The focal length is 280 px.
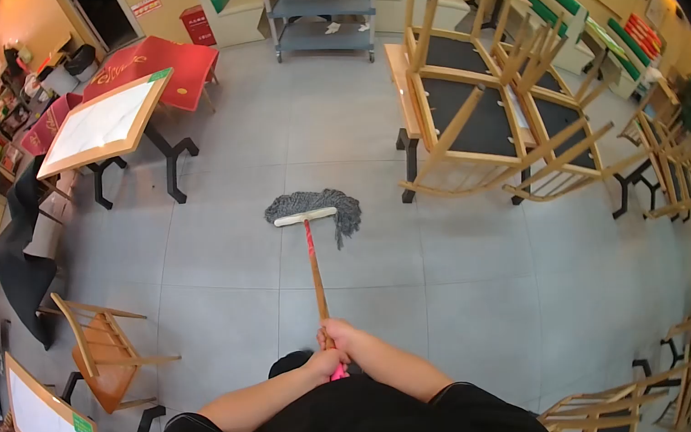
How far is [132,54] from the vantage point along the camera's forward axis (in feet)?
4.27

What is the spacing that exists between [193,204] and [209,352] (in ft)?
2.96

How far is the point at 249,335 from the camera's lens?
4.181ft

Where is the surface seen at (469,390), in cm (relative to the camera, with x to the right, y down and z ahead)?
(68.7, 90.2, 116.9)

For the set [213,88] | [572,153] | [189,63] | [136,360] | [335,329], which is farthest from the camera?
[213,88]

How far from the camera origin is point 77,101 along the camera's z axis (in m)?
1.26

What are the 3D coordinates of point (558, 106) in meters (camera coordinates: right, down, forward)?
(0.882, -0.461, 0.832)

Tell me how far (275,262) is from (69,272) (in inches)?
68.44

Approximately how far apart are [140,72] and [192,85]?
17.36 inches

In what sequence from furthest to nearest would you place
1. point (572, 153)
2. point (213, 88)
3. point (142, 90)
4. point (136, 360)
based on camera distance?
point (213, 88) → point (142, 90) → point (136, 360) → point (572, 153)

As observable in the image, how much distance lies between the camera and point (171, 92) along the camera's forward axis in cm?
139.1

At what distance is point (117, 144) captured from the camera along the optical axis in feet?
3.08

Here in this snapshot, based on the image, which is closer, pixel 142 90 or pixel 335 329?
pixel 335 329

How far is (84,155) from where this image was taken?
0.91 metres

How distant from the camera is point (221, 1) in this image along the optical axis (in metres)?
1.72

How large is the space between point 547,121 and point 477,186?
42.6 cm

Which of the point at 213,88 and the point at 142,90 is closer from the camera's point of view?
the point at 142,90

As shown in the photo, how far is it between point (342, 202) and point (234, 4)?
202.9 cm

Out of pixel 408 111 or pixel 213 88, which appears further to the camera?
pixel 213 88

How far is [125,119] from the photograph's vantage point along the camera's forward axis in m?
0.98

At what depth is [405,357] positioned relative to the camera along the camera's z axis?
43.2cm

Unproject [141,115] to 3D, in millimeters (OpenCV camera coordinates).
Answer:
(-939, -499, 995)

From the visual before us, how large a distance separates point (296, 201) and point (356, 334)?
1125 millimetres
